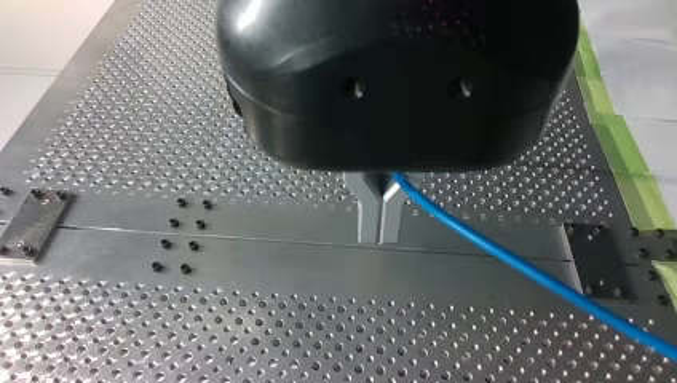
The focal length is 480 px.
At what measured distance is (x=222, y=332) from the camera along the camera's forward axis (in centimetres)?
47.0

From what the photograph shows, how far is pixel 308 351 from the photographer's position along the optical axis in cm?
46.0

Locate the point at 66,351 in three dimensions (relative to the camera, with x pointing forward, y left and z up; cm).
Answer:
(45.4, 25.9, -13.6)

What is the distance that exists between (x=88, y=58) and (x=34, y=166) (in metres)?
0.240

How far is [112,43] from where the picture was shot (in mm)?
792

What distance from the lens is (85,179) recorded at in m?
0.598

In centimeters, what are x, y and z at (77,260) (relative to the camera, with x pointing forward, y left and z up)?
(52.0, 28.4, -5.8)

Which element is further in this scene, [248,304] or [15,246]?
[15,246]

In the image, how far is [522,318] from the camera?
48.8cm

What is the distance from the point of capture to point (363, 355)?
1.503 feet

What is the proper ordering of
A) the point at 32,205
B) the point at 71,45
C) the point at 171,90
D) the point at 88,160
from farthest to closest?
the point at 71,45
the point at 171,90
the point at 88,160
the point at 32,205

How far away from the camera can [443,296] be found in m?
0.501

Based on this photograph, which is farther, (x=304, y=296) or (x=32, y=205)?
(x=32, y=205)

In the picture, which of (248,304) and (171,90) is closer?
(248,304)

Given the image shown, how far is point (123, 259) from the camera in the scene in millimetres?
523

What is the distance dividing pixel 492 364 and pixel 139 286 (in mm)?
359

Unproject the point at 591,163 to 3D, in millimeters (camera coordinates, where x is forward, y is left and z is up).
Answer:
(634, -322, 56)

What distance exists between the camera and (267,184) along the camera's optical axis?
0.599 metres

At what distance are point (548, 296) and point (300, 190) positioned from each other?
301 mm

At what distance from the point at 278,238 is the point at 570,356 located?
31.9 cm

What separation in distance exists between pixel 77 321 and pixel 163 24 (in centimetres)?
55.9

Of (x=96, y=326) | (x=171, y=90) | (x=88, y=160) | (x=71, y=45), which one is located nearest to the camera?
(x=96, y=326)

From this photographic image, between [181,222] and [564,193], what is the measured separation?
18.12 inches
